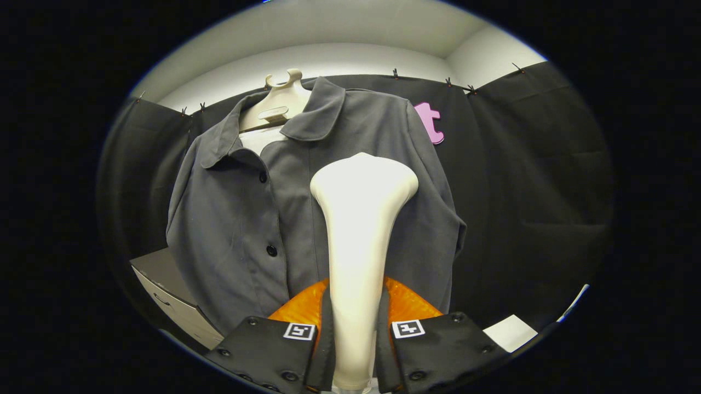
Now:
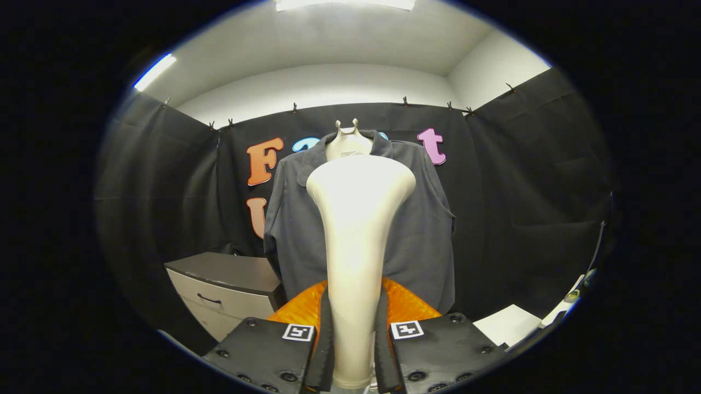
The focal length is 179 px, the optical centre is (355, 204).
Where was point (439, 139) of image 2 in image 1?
[435, 115]
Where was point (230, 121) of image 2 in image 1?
[202, 105]
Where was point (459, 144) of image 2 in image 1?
[459, 123]
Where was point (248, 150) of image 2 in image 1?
hidden
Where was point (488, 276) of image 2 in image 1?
[487, 280]
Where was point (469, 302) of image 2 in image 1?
[463, 307]
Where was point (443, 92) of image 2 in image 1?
[442, 72]
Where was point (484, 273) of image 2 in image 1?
[483, 276]
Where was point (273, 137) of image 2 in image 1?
hidden
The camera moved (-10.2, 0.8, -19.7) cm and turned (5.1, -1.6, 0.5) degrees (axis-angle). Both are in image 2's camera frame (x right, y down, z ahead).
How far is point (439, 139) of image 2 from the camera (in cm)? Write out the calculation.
Match in image 1: (435, 115)
Lens distortion: too large to triangulate
Depth by eye: about 103.7 cm
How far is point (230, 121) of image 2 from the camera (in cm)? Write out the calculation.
Match in image 1: (202, 105)
Lens distortion: too large to triangulate
Depth by eye: about 109.5 cm
